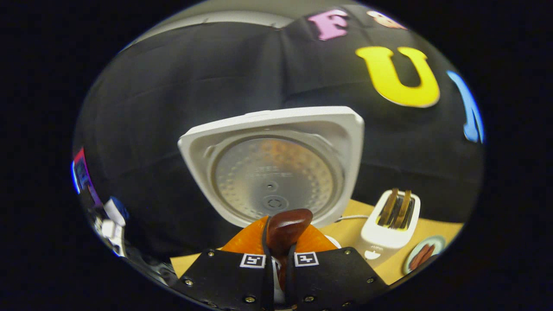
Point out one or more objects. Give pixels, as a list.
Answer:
- small plate [438,242]
- white toaster [391,225]
- raised lid [276,172]

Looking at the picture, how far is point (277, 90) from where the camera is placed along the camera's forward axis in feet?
2.180

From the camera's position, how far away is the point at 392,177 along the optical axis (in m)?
0.379

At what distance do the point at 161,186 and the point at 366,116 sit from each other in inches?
45.87

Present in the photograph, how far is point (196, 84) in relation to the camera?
572 millimetres

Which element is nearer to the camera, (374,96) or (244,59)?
(374,96)

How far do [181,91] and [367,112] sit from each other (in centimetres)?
93.4

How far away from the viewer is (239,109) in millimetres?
657

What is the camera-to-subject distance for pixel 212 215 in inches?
31.64

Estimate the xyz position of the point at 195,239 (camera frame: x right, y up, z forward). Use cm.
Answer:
(-65.7, -74.0, 77.7)

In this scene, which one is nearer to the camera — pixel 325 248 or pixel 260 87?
pixel 325 248

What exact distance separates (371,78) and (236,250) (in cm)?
62.5

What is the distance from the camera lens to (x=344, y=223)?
383mm

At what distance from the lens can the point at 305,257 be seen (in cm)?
6.0

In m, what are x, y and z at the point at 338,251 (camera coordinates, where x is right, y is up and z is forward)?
(0.039, -0.066, 0.061)

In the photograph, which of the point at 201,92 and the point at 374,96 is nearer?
the point at 374,96

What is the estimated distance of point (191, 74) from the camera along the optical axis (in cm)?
53.5

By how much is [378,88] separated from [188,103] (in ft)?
2.975
